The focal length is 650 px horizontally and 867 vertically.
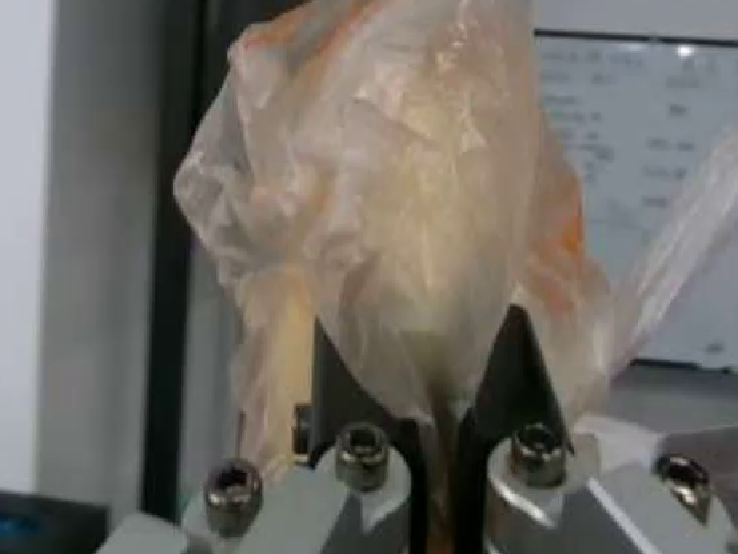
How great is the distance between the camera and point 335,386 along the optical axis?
11.4cm

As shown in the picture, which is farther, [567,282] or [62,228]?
[62,228]

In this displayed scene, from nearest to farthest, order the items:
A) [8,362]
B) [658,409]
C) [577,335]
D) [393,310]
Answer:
[393,310], [577,335], [8,362], [658,409]

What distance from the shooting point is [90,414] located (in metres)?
0.800

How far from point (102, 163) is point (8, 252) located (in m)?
0.145

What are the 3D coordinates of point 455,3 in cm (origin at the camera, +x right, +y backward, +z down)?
(1.7, -12.9, -4.0)

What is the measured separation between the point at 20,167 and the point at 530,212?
68.1cm

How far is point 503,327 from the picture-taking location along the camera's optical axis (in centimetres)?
12.2

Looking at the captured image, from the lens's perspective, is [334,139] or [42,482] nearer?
[334,139]

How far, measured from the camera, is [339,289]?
0.118 metres

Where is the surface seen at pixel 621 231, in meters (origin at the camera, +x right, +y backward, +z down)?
(1.030, -2.687, -0.139)

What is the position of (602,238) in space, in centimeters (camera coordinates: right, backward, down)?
(94.9, -267.1, -11.8)

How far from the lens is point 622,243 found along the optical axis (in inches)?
105.43

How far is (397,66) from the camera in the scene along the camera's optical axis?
0.125 m

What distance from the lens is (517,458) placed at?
96mm

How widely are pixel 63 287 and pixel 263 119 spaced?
67.5 cm

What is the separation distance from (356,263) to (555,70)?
2751 millimetres

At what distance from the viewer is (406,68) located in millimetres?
125

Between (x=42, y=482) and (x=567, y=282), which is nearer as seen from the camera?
(x=567, y=282)

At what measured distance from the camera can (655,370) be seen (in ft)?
9.221

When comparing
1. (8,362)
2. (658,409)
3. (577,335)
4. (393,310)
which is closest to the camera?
(393,310)

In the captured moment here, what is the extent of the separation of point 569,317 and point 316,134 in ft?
0.196

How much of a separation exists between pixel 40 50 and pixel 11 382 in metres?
0.268
